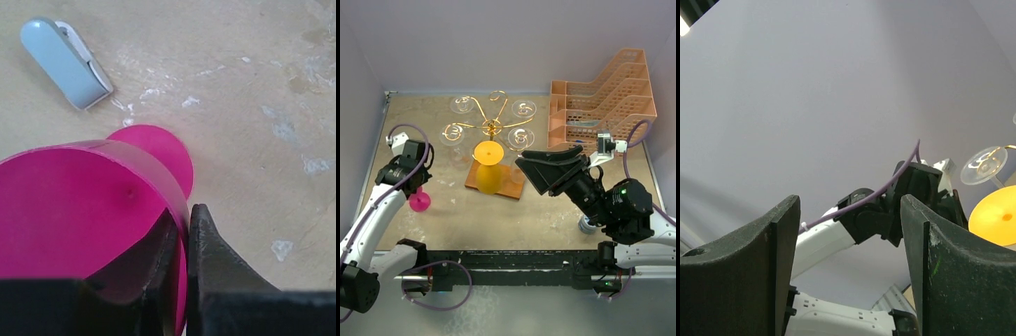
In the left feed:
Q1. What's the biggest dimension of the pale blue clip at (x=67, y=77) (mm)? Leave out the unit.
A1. 64

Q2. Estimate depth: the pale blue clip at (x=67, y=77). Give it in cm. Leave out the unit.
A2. 24.5

